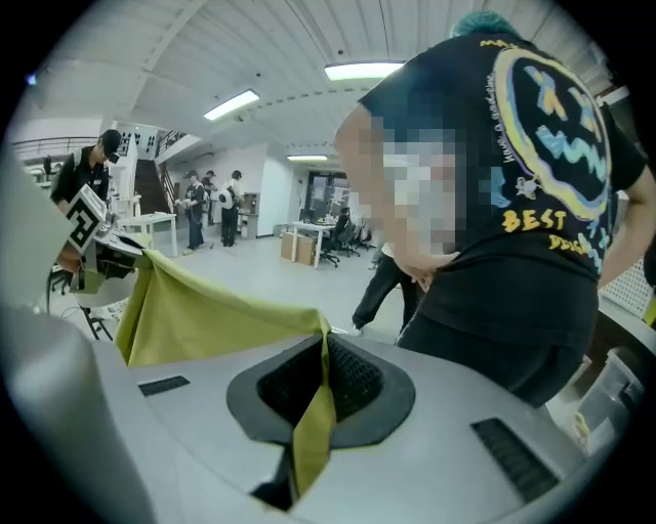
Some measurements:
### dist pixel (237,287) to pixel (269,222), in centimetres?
Somewhere around 311.9 centimetres.

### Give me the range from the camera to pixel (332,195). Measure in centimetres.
Pixel (332,195) sits about 468.6 centimetres away.

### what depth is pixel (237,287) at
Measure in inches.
66.6 inches, roughly.

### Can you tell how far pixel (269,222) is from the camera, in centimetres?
Around 437.4 centimetres.

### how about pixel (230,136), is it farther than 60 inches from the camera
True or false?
True.

